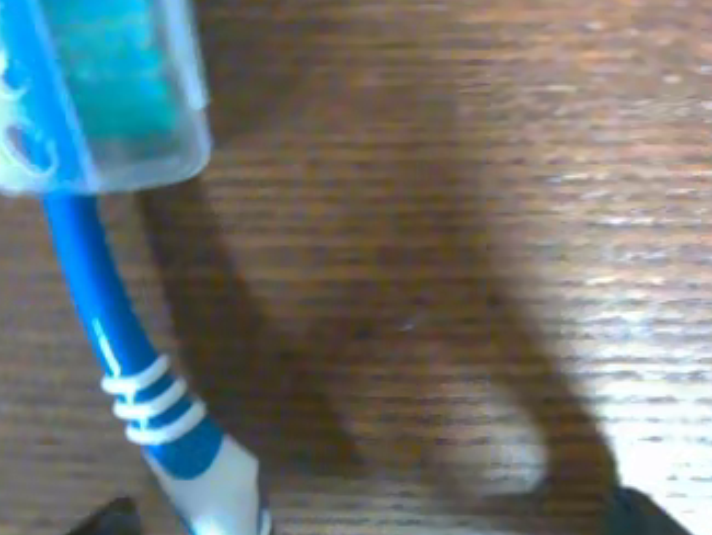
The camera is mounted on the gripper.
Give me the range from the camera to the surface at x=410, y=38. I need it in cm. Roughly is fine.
approx. 9 centimeters
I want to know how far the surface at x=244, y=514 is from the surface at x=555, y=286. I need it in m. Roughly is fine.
approx. 0.05 meters
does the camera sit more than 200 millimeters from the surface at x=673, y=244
no
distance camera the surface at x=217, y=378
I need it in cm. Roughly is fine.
approx. 10 centimeters
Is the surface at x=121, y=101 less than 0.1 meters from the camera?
yes
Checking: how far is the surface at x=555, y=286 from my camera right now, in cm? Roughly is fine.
approx. 9 centimeters
